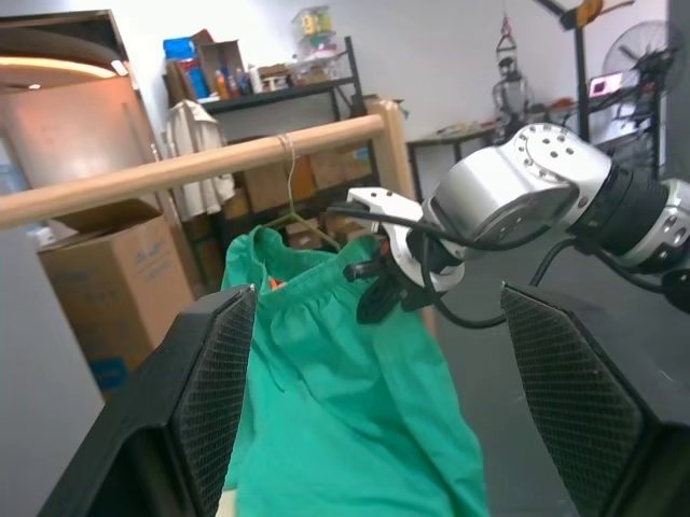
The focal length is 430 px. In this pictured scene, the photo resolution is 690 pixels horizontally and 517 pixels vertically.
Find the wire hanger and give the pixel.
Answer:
(291,211)

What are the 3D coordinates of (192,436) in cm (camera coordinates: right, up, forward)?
(-2.4, -2.7, 6.5)

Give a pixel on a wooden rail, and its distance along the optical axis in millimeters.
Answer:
[195, 173], 409 millimeters

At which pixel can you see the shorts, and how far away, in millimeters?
(345,377), 376 millimeters

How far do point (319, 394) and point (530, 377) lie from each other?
0.304 metres

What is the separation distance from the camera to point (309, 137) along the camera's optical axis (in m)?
0.452

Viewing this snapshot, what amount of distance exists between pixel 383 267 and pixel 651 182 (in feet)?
0.618

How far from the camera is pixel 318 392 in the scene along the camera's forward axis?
1.235 feet

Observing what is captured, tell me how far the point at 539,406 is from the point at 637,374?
0.092 ft

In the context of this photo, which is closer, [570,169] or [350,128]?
[570,169]

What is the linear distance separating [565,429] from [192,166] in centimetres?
39.6

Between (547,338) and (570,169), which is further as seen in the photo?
(570,169)

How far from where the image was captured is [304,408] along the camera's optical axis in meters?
0.371

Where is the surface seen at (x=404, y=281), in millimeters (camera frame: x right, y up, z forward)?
(44, -16, 314)

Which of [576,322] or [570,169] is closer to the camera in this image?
[576,322]

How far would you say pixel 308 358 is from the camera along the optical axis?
38.8 centimetres

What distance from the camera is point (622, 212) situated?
27.3cm

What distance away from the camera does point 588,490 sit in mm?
72

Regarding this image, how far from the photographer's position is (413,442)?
0.340m

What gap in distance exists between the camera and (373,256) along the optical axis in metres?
0.335
